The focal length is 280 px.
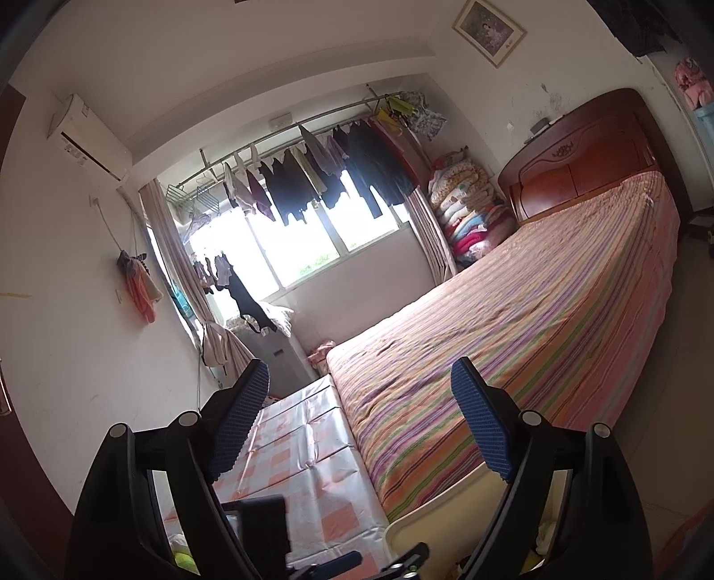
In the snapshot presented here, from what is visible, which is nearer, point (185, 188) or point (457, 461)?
point (457, 461)

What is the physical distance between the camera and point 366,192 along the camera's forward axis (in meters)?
2.63

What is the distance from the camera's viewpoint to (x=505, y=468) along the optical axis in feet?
0.20

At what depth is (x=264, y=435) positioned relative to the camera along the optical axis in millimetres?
765

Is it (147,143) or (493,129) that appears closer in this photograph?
(147,143)

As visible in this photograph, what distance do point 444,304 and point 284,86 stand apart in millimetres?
1902

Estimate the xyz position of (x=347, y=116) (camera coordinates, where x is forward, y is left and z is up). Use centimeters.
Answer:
(258.9, 12.0, 194.9)

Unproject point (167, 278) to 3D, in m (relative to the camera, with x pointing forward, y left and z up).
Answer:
(1.566, 1.321, 0.099)

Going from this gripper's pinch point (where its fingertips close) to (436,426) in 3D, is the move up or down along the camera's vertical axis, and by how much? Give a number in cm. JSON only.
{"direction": "down", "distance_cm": 18.3}

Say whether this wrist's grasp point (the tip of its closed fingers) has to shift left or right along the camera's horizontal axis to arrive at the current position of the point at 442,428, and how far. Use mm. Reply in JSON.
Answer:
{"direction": "right", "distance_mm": 132}

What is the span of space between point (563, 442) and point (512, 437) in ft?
0.06

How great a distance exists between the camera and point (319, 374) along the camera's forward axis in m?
2.49

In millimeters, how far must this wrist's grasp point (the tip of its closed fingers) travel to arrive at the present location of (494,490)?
286

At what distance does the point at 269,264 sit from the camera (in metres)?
2.81

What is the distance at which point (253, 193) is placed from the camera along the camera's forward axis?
2.20 meters

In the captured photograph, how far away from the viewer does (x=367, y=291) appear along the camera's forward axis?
2.96m

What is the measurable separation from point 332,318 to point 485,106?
260.8 centimetres

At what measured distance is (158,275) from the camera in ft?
4.95

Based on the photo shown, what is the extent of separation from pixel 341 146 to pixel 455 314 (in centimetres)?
213.0

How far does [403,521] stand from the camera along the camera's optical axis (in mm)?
231

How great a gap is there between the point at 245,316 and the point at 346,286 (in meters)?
1.21

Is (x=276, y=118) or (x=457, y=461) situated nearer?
(x=457, y=461)

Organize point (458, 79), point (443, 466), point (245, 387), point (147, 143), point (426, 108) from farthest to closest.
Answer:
point (426, 108) > point (458, 79) > point (147, 143) > point (443, 466) > point (245, 387)

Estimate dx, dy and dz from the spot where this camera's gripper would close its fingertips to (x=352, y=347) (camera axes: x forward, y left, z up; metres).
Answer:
(1.275, 0.030, -0.246)

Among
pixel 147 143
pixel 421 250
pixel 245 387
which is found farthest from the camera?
pixel 421 250

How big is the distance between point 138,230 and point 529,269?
2272 mm

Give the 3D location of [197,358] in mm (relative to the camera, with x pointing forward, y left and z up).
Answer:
(1567, 1073, -442)
